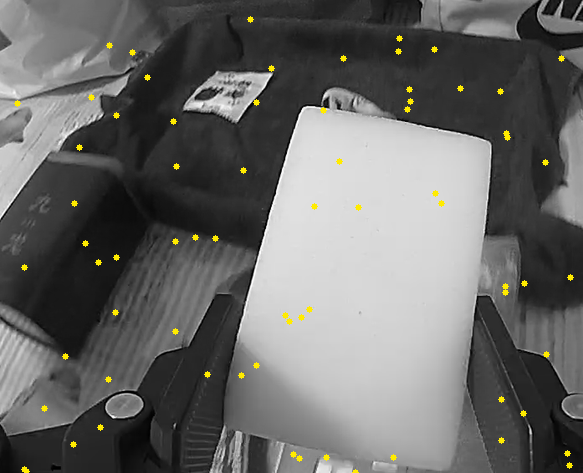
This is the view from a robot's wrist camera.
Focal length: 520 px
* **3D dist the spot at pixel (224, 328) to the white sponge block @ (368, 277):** 1.3 in
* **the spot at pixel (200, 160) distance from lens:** 15.3 in
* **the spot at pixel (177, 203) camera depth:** 13.0 in
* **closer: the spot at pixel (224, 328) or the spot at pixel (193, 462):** The spot at pixel (193, 462)
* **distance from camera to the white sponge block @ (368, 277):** 4.5 in
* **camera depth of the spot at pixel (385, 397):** 4.1 in
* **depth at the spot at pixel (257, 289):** 4.5 in
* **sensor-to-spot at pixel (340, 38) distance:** 16.3 in
